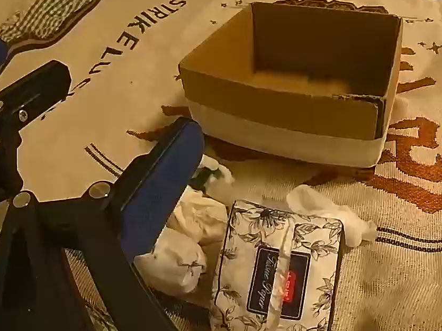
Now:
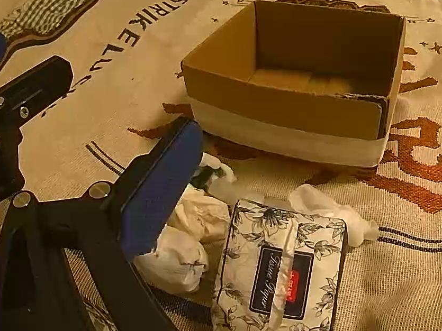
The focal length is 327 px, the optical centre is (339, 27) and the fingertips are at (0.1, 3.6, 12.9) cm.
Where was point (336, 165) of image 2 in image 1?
[334, 166]
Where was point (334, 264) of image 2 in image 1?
[331, 264]
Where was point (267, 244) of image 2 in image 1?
[263, 244]
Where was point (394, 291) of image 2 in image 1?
[392, 292]
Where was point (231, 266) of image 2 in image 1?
[228, 267]
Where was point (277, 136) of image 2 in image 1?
[274, 137]
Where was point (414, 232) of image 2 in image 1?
[412, 233]
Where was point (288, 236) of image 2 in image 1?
[285, 236]
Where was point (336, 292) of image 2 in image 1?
[333, 293]
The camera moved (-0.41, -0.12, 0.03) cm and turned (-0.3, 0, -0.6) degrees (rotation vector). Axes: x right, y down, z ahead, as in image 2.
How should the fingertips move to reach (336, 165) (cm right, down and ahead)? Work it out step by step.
Match in image 1: (334, 166)
Lens distortion: too large to triangulate
Depth ≈ 31.8 cm
Right of the camera ≈ -0.3 cm
Down from the camera ≈ 14.4 cm
Offset = (right, down, depth) - fingertips = (-0.3, 14.4, 31.8) - (0.1, 3.6, 12.9) = (-0.4, 10.8, 18.9) cm
Would the fingertips close on that exact spot? no
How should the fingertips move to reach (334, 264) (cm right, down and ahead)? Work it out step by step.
Match in image 1: (331, 264)
Lens distortion: too large to triangulate
Depth ≈ 18.3 cm
Right of the camera ≈ -0.4 cm
Down from the camera ≈ 16.4 cm
Offset = (right, down, depth) - fingertips = (-0.4, 16.4, 18.3) - (0.1, 3.6, 12.9) = (-0.5, 12.8, 5.4) cm
Would the fingertips close on that exact spot? no
